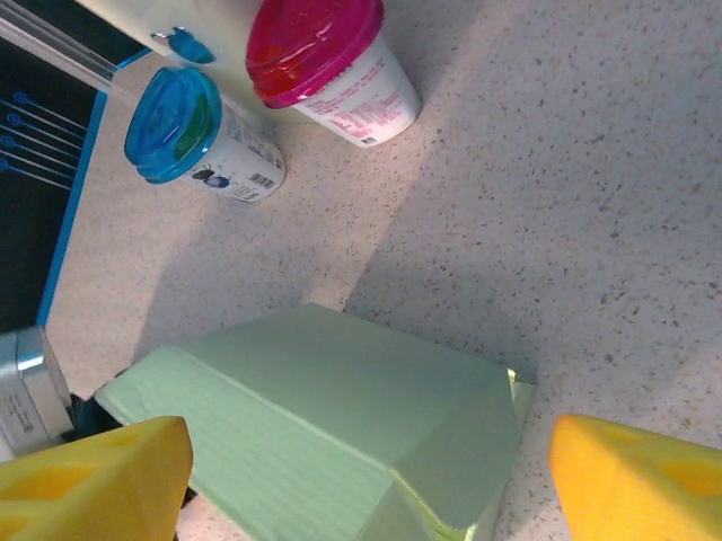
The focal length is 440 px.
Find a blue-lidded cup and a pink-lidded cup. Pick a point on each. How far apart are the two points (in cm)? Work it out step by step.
Blue-lidded cup: pixel (184, 135), depth ≈ 33.1 cm
Pink-lidded cup: pixel (319, 59), depth ≈ 26.0 cm
Difference in the image plane ≈ 11.1 cm
Depth difference = 33.1 - 26.0 = 7.1 cm
Total distance = √(difference in the image plane² + depth difference²) = √(11.1² + 7.1²) = 13.2 cm
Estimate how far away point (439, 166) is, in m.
0.318
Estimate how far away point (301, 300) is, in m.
0.362
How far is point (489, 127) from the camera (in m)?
0.303
